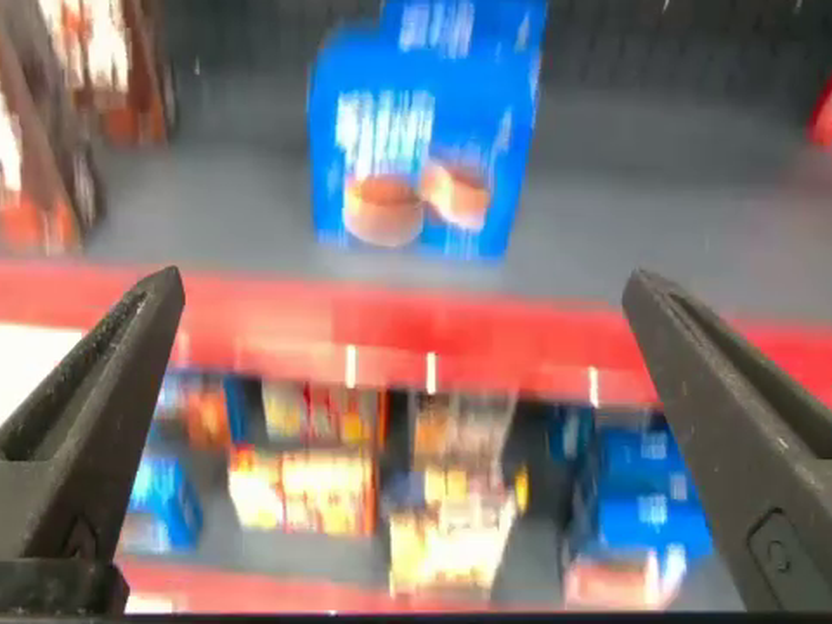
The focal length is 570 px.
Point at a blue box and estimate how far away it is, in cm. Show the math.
Pixel: (422, 129)
Opposite edges: (310, 132), (528, 154)
Span in the image = √((528 - 310)² + (154 - 132)²) = 219 px
Actual span ≈ 10.7 cm
Depth = focal length × actual span / span in the image = 570 × 10.7 / 219 = 27.8 cm
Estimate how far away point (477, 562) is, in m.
0.53
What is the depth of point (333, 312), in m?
0.29
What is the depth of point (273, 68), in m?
0.51
